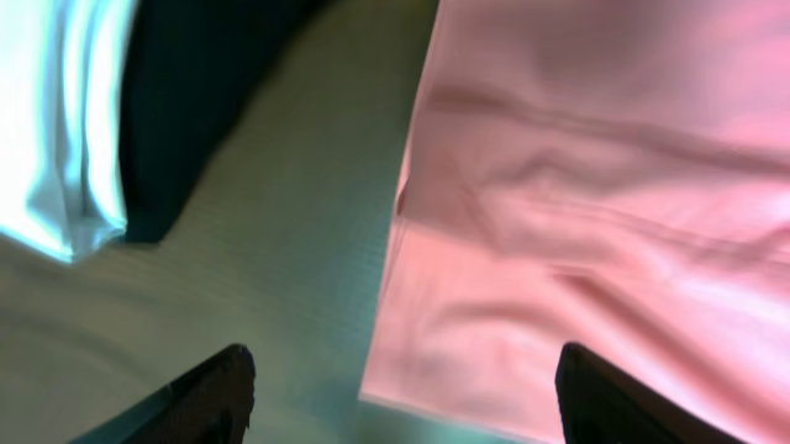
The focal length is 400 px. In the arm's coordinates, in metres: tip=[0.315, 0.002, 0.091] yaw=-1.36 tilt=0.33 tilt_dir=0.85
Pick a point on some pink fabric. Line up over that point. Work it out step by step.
Pink fabric: pixel (590, 221)
Spot straight below the gripper: (439, 255)
Gap right in the picture ~ 0.064 m
Gap up in the picture ~ 0.021 m
Picture right, in the arm's axes = (cos(yaw), sin(yaw)) = (cos(-1.36), sin(-1.36)) = (0.209, -0.978)
Picture up, in the arm's axes = (-sin(yaw), cos(yaw)) = (0.978, 0.209)
Move = gap right * picture right + gap up * picture up = 0.064 * (0.209, -0.978) + 0.021 * (0.978, 0.209) = (0.034, -0.058) m
Goal = tip + move = (0.315, 0.002) + (0.034, -0.058) = (0.349, -0.056) m
Length of the move = sqrt(0.034**2 + (-0.058)**2) = 0.067 m
Lined up before moving (within 0.02 m)? 0.067 >= 0.02, so no
